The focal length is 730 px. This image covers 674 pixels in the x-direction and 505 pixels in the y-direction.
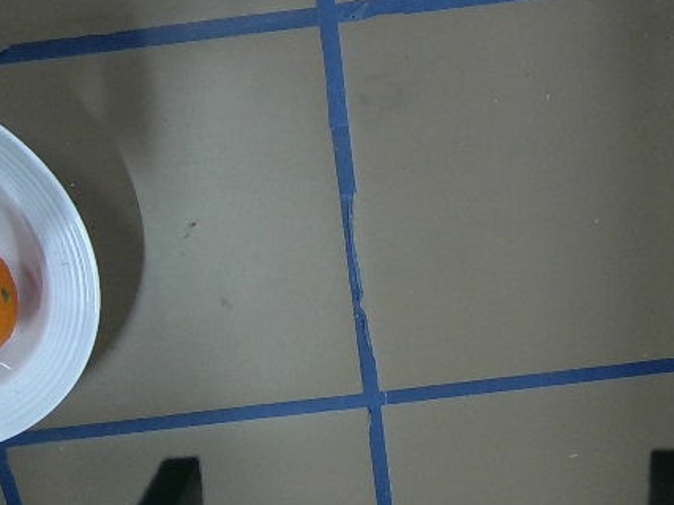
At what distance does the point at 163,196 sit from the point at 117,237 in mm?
38

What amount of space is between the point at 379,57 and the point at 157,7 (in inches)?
4.84

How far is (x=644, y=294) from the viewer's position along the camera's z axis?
444 mm

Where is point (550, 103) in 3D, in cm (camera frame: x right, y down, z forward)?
(12.0, -8.4, 40.3)

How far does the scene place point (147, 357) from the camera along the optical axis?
0.464 metres

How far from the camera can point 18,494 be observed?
1.652ft

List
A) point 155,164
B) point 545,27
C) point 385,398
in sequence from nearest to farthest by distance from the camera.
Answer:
point 545,27
point 155,164
point 385,398

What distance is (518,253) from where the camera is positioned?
43.5 cm

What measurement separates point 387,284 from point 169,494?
12.52 inches

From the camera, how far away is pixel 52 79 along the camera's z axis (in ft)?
1.325

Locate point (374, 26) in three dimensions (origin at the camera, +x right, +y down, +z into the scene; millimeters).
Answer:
(21, -124, 390)

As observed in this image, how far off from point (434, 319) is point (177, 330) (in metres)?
0.158

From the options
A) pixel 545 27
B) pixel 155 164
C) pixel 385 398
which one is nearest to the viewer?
pixel 545 27

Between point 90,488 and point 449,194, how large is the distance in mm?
305

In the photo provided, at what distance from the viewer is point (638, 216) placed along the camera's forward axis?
0.426 meters

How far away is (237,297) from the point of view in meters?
0.449

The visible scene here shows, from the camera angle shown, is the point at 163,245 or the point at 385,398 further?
the point at 385,398

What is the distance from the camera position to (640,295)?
0.444 metres

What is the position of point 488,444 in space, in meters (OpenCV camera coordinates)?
(0.099, 0.125, 0.484)

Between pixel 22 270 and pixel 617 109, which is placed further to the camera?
pixel 22 270

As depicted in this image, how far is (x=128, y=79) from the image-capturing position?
0.403m

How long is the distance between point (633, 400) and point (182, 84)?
342mm

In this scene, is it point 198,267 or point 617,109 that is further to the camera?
point 198,267
